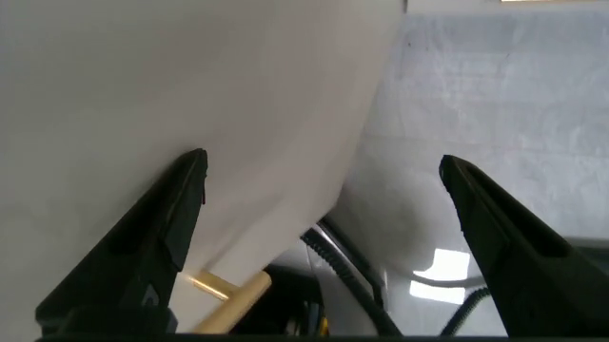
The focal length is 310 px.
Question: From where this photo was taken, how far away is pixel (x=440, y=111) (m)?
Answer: Roughly 0.676 meters.

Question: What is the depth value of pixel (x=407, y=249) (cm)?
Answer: 71.5 centimeters, roughly.

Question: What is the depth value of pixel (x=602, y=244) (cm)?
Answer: The depth is 60.9 centimeters.

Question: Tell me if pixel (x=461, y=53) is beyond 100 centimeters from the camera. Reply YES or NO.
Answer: NO

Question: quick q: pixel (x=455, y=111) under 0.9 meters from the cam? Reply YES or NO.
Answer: YES

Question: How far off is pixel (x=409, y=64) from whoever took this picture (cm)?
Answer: 68.2 centimeters, roughly.

